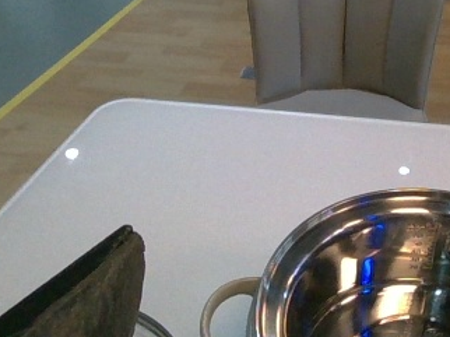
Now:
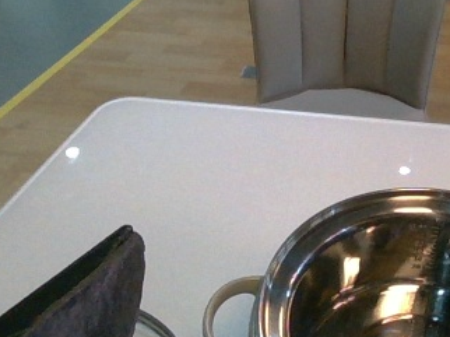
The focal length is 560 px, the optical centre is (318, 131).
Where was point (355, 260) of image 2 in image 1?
[352, 261]
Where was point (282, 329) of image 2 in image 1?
[280, 330]
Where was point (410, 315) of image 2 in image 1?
[407, 315]
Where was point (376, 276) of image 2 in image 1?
[374, 276]
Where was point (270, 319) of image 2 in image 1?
[267, 320]
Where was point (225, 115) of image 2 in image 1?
[224, 116]
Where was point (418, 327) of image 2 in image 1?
[416, 328]
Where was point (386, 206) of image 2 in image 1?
[383, 206]
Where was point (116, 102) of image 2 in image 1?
[115, 103]
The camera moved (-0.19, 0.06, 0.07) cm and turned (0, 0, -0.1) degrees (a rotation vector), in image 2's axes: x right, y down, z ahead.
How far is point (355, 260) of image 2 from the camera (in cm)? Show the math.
In image 1: (352, 261)
Lens distortion: small
Corrected for the turn = (352, 261) rotated by (0, 0, 0.1) degrees = (352, 261)
Shift in x = 352 − 355 = -3 px, too small to triangulate
Estimated depth ≈ 43.6 cm
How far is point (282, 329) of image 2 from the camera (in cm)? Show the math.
In image 1: (280, 330)
Lens distortion: small
Corrected for the turn = (280, 330) rotated by (0, 0, 0.1) degrees = (280, 330)
Shift in x = 280 − 282 = -2 px, too small to triangulate
Estimated depth ≈ 34.6 cm
